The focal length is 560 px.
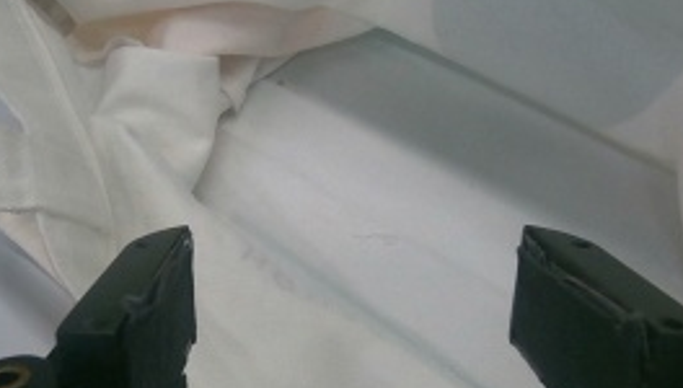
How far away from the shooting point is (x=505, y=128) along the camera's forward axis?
0.242 meters

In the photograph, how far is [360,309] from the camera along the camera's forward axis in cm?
20.2

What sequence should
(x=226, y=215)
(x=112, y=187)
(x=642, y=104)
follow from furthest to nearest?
1. (x=226, y=215)
2. (x=642, y=104)
3. (x=112, y=187)

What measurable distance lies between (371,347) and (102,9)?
185 millimetres

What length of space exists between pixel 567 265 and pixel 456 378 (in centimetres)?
10.9

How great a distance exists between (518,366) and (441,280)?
0.128ft

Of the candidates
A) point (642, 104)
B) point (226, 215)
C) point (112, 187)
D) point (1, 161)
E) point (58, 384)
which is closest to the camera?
point (58, 384)

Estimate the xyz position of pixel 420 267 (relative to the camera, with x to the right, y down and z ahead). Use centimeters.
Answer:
(2.9, 2.8, 20.9)

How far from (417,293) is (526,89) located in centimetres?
9.1

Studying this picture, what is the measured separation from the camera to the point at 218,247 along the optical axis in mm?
173

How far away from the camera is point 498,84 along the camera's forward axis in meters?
0.249

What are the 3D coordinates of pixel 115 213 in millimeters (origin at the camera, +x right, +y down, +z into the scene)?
(-74, 6, 178)

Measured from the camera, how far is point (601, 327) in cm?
7.7

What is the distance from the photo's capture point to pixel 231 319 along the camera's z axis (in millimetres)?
161

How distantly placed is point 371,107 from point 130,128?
106 millimetres

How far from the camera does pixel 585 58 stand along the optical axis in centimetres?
21.0

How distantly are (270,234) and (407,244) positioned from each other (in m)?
0.054

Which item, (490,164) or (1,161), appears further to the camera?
(490,164)

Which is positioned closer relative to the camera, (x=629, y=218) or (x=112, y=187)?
(x=112, y=187)

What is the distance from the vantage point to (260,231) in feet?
0.740

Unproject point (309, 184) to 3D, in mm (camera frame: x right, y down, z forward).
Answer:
(-14, -3, 236)

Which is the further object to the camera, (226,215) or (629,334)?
(226,215)

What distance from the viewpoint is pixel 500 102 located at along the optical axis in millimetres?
250
